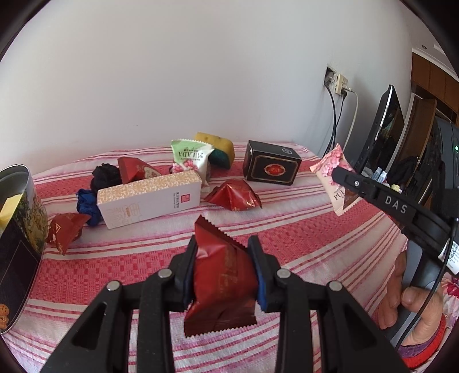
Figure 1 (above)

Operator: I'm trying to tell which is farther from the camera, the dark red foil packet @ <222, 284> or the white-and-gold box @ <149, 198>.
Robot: The white-and-gold box
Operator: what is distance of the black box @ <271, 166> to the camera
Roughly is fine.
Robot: 28 cm
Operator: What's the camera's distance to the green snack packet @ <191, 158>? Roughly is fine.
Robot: 21 cm
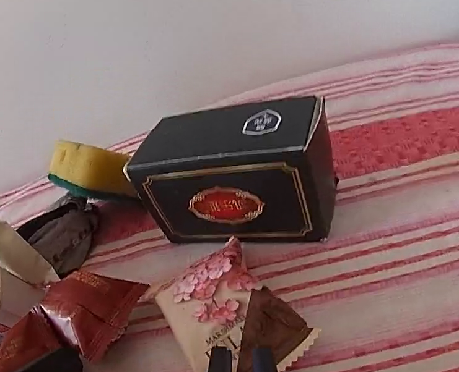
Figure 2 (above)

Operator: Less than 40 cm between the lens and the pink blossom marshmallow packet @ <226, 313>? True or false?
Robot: True
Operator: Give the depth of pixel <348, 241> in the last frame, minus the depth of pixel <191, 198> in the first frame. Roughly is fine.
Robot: -3 cm
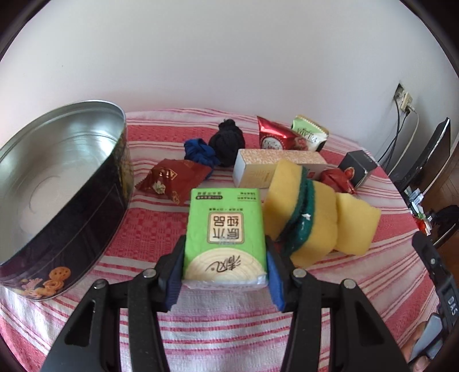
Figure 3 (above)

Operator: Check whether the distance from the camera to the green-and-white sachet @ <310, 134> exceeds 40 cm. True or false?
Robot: False
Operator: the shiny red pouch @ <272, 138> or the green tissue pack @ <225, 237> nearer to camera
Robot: The green tissue pack
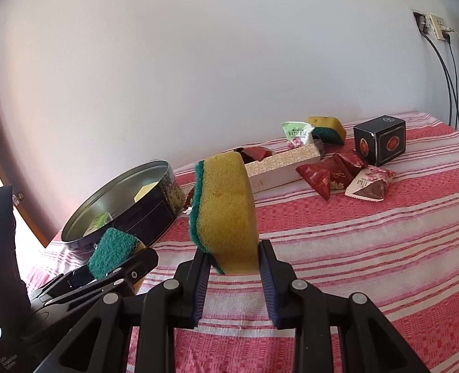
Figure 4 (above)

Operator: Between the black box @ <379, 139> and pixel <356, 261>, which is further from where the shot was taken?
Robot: The black box @ <379, 139>
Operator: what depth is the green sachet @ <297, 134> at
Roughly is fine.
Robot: 29 cm
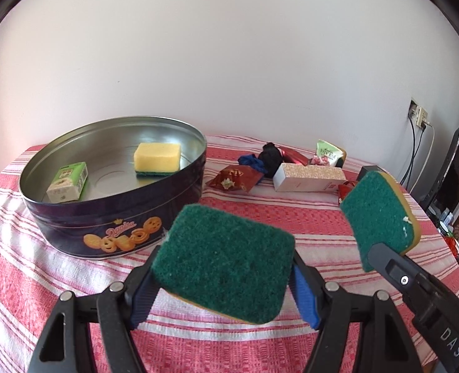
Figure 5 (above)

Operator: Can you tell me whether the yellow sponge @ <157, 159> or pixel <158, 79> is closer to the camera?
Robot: The yellow sponge @ <157, 159>
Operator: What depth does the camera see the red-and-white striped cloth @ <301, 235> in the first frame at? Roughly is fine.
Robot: 21 cm
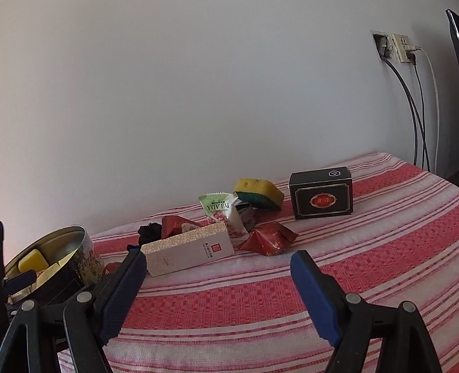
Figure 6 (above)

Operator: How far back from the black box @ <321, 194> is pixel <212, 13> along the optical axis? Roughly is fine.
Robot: 6 cm
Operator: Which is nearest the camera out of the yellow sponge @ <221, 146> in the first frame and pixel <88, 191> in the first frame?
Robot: Pixel <88, 191> in the first frame
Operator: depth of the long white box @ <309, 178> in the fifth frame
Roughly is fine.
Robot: 26 cm
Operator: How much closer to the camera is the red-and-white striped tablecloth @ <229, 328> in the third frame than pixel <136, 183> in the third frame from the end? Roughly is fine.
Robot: 35 cm
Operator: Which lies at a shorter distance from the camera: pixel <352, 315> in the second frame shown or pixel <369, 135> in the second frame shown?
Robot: Pixel <352, 315> in the second frame shown
